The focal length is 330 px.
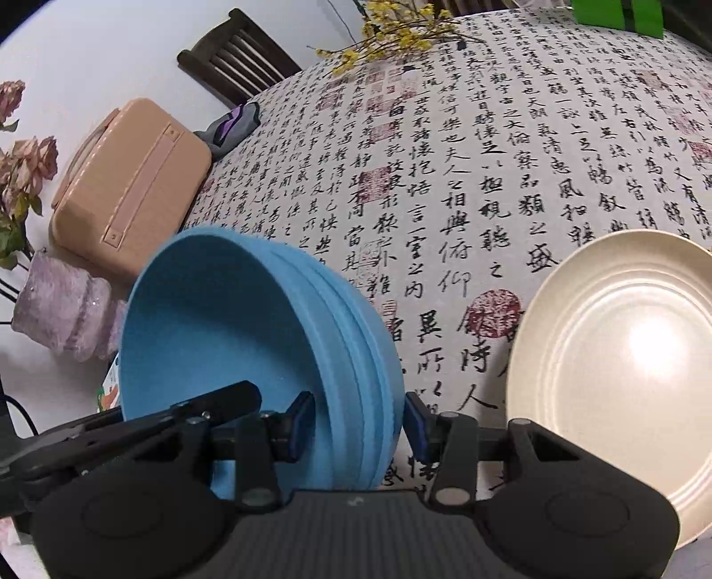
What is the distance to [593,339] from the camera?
0.596 ft

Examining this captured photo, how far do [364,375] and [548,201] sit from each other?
0.808 ft

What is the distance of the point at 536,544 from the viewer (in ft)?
0.128

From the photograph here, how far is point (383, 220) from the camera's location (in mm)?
317

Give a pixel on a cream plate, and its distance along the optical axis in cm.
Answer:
[622,356], 17.3 cm

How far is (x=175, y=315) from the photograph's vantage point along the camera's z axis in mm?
163

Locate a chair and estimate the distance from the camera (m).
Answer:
(240, 58), 0.777 m

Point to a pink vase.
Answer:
(58, 307)

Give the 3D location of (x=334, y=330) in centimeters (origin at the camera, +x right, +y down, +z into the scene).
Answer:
(-0.7, 0.3, 9.7)

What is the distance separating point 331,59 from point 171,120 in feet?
1.196

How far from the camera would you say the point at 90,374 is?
482 mm

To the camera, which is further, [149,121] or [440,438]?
[149,121]

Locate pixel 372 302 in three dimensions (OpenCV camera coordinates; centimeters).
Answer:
(1.4, -1.7, 28.9)

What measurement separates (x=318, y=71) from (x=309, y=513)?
30.21 inches

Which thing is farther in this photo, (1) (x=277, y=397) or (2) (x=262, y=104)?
(2) (x=262, y=104)

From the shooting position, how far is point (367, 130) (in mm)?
387

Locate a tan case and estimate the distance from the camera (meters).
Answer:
[129,186], 0.431 meters

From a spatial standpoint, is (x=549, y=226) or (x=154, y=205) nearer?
(x=549, y=226)

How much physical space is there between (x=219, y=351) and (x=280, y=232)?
0.816 ft

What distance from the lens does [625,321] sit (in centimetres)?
17.5

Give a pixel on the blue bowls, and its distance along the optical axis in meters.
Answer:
(213, 320), 0.172 meters

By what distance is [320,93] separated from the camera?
0.503 metres
